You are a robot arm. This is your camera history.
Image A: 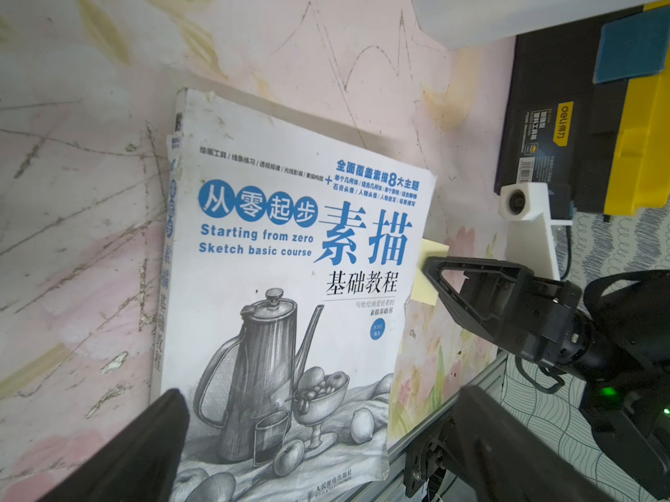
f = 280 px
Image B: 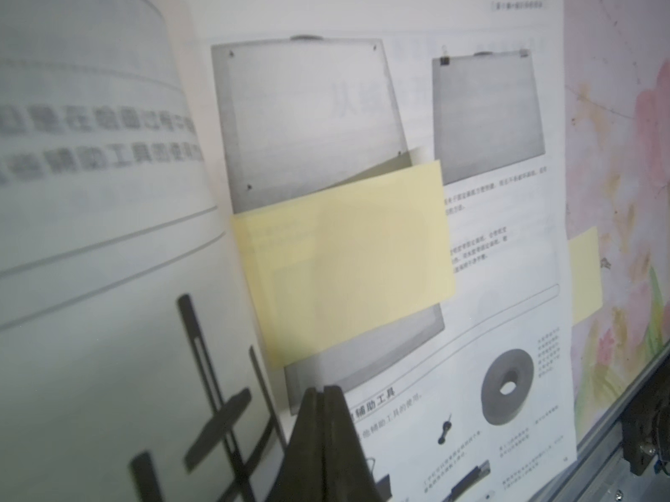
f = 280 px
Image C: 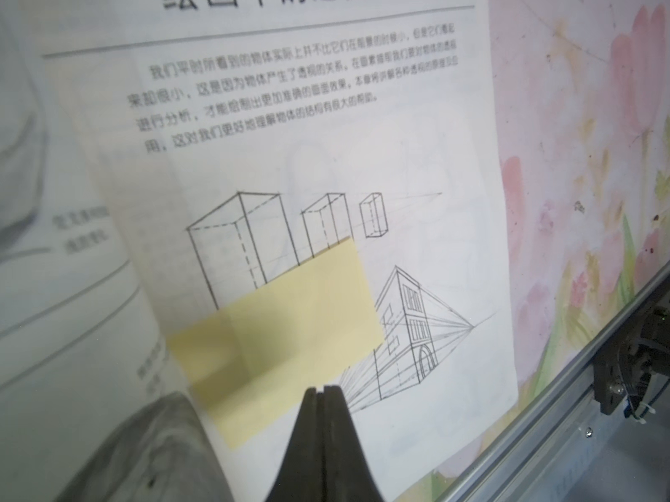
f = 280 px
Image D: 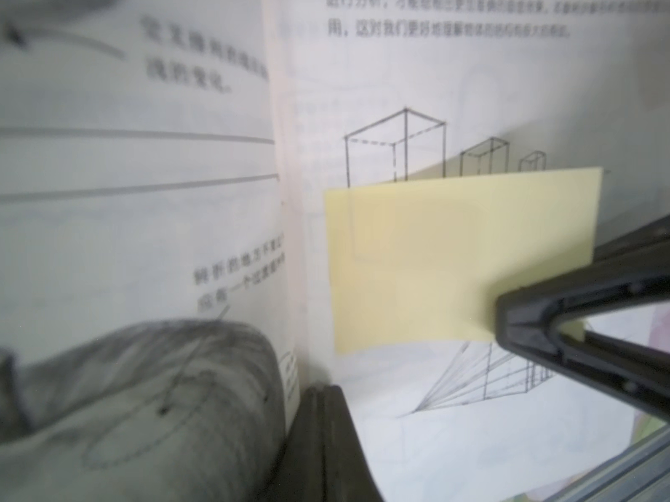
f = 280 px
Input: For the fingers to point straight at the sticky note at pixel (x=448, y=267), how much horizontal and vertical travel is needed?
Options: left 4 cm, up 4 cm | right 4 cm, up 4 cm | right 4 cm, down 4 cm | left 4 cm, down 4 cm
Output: right 4 cm, up 4 cm
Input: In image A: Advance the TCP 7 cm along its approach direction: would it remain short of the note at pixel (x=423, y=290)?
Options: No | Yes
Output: Yes
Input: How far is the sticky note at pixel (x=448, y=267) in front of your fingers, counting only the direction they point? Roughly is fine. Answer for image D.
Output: 2 cm
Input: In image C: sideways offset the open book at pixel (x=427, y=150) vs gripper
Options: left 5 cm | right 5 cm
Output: right 5 cm
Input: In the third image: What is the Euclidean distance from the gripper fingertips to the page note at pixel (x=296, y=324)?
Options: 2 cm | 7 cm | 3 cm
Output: 3 cm
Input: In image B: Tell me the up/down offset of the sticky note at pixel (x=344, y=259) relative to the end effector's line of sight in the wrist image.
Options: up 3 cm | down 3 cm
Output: up 3 cm
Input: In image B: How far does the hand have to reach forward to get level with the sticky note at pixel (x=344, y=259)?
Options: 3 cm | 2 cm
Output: 3 cm
